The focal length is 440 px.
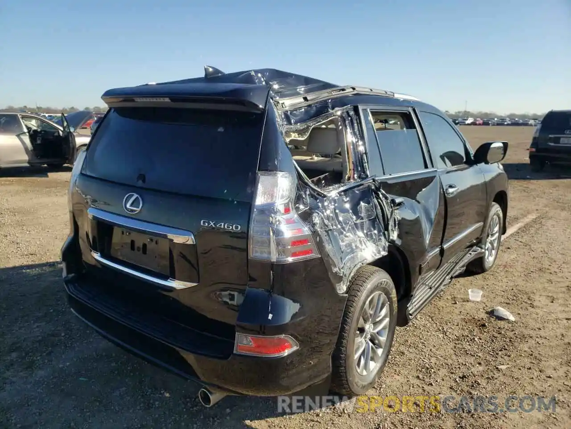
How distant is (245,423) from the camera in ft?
8.59

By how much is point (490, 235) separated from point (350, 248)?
3413 millimetres

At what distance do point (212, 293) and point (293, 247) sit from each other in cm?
49

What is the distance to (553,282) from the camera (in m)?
4.88

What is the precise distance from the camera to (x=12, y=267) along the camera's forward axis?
491 centimetres

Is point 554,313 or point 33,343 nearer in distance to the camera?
point 33,343

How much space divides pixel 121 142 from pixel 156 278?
94cm

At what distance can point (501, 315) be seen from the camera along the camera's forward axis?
4055mm

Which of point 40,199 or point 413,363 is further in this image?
point 40,199

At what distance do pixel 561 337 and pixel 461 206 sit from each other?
1.37 metres

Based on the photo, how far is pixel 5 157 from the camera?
35.7 ft

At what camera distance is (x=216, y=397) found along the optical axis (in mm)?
2281

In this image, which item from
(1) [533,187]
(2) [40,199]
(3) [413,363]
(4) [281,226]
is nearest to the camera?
(4) [281,226]

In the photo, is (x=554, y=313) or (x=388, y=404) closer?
(x=388, y=404)

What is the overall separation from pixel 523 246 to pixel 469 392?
3972 mm

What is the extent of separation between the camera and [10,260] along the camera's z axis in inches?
202

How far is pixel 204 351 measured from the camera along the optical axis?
2.19 m

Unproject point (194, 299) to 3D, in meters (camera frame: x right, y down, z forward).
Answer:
(-0.48, 0.44, 2.30)

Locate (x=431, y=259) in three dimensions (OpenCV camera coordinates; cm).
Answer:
(120, 37, 360)

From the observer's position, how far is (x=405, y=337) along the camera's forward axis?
3.66 meters

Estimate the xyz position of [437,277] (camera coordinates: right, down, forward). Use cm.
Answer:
(133, 55, 383)

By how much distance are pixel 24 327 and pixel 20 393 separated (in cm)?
93

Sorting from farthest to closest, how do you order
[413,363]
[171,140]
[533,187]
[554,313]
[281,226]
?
[533,187], [554,313], [413,363], [171,140], [281,226]
